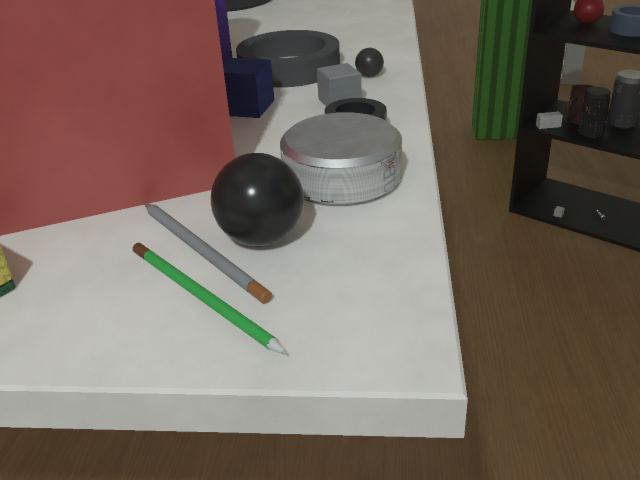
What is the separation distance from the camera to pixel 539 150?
6.847 feet

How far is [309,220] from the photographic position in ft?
1.50

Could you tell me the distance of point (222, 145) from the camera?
19.09 inches

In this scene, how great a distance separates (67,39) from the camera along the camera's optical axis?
1.361ft

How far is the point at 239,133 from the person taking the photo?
57.9 cm

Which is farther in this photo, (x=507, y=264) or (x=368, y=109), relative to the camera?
(x=507, y=264)

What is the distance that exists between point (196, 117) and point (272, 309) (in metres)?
0.16

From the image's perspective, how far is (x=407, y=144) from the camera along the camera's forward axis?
0.55 m

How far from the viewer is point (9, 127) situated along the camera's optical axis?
0.43 meters

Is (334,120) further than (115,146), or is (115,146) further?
(334,120)

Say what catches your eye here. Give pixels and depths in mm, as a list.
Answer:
- pen [210, 254]: 417 mm
- ball [257, 199]: 398 mm

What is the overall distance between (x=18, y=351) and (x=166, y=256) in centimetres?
10.3

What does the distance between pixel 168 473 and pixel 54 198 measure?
39.56 inches

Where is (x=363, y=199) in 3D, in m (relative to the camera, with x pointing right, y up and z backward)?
(0.029, 0.027, -0.466)

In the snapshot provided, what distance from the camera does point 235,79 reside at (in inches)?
23.16

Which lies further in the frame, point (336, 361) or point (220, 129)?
point (220, 129)

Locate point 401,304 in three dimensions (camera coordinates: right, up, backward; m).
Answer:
(0.044, -0.035, -0.380)

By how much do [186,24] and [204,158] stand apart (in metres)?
0.09
